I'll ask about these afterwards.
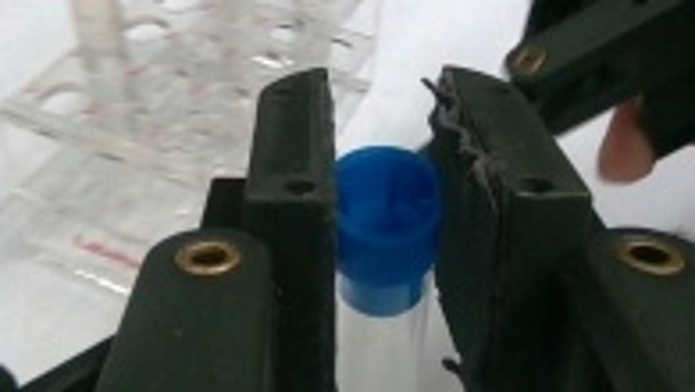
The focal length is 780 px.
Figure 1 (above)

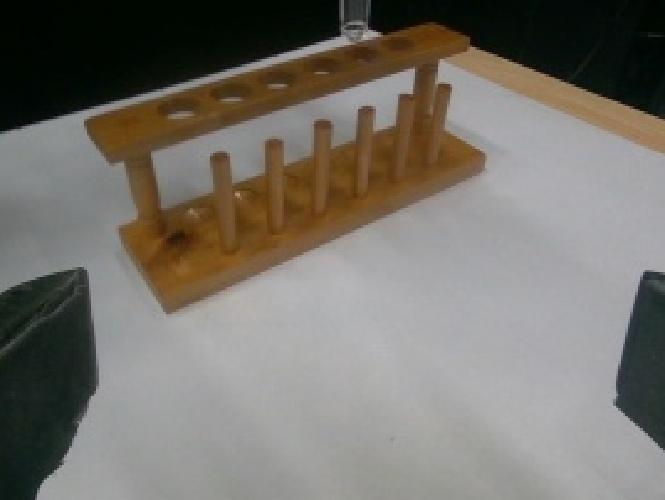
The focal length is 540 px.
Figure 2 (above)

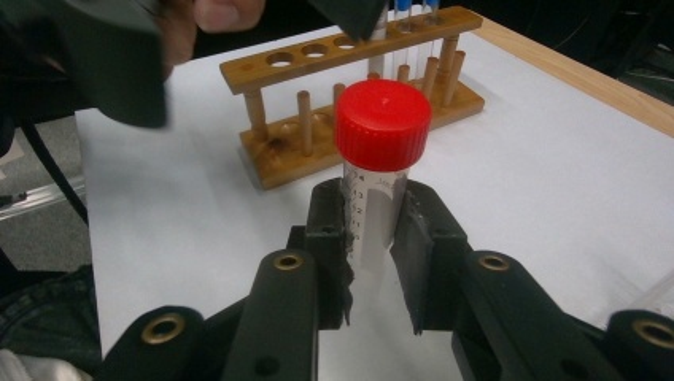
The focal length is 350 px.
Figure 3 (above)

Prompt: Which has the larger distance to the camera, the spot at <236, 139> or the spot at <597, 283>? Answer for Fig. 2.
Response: Looks like the spot at <236, 139>.

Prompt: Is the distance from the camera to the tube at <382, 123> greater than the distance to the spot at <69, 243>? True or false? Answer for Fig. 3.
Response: False.

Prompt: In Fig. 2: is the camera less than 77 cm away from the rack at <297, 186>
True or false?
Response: True.

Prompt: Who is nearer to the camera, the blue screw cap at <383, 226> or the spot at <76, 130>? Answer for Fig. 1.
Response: The nearer one is the blue screw cap at <383, 226>.

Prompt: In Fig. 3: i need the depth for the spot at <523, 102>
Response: Somewhere near 37.3 cm.

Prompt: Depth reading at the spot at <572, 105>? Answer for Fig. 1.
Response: Close to 16.0 cm.

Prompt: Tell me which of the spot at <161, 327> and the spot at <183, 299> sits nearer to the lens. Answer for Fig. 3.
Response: The spot at <161, 327> is the nearer one.

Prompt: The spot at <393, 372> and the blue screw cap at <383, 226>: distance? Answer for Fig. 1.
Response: ~2.7 cm

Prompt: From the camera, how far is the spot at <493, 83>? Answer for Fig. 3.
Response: It's roughly 39.9 cm from the lens.

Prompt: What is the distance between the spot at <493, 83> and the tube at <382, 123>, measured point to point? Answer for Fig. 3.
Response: I'd say 39.9 cm.

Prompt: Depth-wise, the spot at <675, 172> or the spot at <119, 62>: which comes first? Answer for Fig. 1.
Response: Looks like the spot at <119, 62>.

